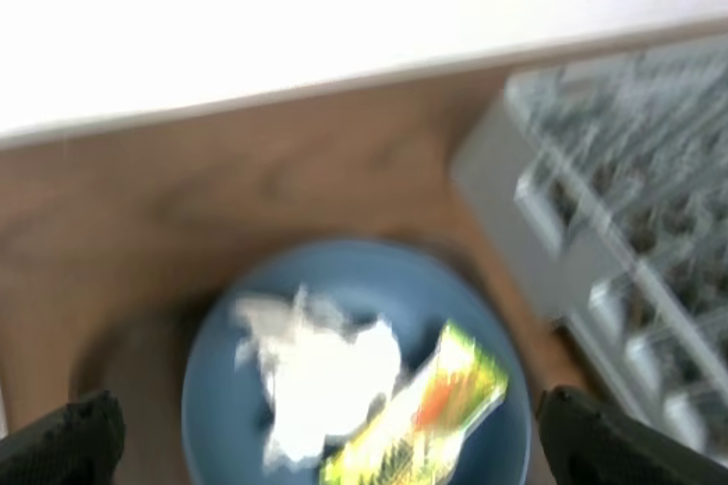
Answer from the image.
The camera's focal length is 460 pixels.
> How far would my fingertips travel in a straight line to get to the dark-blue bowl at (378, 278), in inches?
8.9 in.
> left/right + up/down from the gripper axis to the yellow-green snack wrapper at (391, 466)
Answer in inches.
Right by 1.5 in, down by 6.5 in.
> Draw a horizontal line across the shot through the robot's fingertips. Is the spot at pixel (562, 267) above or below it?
Above.
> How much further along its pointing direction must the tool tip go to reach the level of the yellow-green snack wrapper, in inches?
4.6 in.
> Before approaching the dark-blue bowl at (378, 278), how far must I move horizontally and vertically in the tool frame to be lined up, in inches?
Right by 1.4 in, down by 3.3 in.
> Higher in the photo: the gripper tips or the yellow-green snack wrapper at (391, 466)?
The gripper tips.
